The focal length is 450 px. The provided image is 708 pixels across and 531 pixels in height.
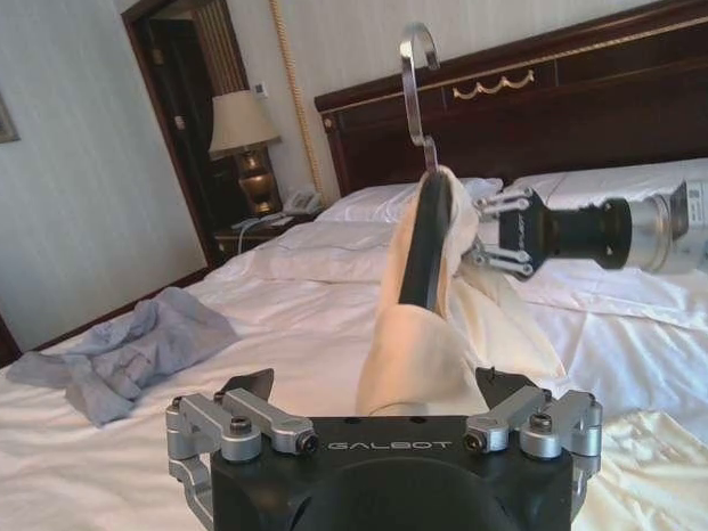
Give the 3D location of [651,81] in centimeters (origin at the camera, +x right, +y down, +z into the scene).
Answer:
(104.4, -64.6, 158.2)

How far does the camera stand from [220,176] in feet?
12.379

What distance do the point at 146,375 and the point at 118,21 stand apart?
335.5 cm

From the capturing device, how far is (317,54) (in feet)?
7.948

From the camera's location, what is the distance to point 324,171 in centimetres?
271.0

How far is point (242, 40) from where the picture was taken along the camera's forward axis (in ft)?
8.883

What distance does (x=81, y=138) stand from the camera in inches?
124.39

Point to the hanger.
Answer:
[425, 235]

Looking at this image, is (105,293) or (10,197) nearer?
(10,197)

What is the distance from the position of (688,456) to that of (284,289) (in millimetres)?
1105

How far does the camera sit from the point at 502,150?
1.988 metres

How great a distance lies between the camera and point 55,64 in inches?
119.00

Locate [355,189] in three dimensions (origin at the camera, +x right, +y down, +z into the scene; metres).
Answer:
(0.008, -0.429, 2.569)

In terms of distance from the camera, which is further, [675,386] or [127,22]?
[127,22]

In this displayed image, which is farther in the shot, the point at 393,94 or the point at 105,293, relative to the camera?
the point at 105,293

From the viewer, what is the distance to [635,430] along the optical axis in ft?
1.926

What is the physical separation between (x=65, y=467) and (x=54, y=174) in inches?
113.44

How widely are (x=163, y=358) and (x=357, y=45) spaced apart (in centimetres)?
185.6
